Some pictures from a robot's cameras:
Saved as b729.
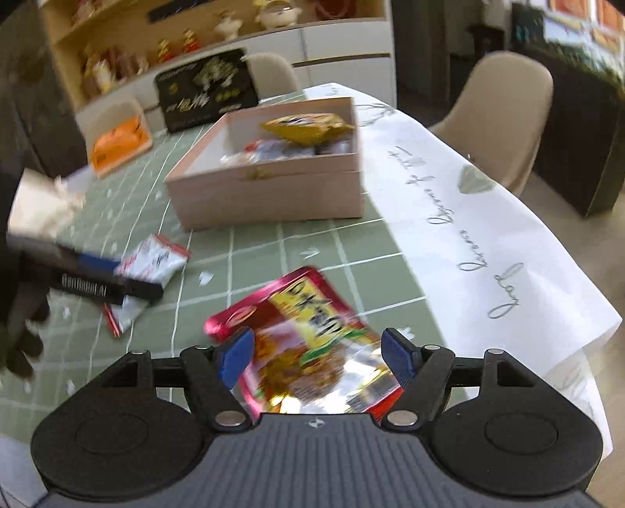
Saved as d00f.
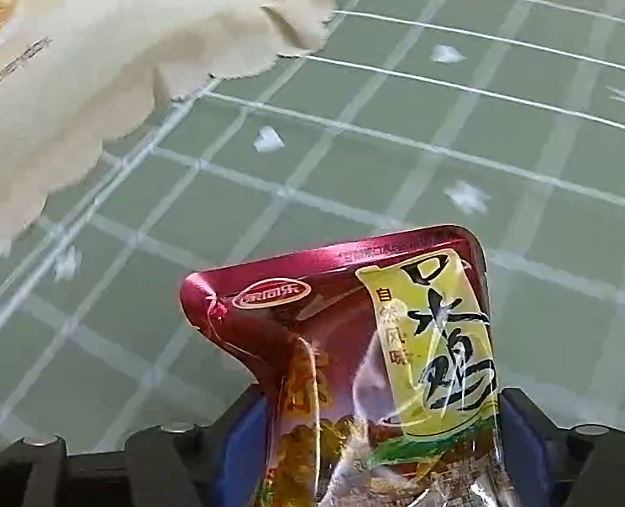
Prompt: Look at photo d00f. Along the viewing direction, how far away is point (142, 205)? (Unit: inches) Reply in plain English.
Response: The depth is 11.5 inches.

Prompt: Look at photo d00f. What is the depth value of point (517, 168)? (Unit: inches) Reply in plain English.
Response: About 10.4 inches.

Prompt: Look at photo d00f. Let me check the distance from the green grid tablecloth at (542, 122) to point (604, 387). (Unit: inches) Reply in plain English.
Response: About 5.4 inches apart.

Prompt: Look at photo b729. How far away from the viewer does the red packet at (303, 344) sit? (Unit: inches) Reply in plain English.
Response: Roughly 7.1 inches.

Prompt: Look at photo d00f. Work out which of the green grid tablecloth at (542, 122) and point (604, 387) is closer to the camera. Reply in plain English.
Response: Should be point (604, 387).

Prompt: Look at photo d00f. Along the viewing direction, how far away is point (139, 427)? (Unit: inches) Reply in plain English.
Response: Its depth is about 8.7 inches.

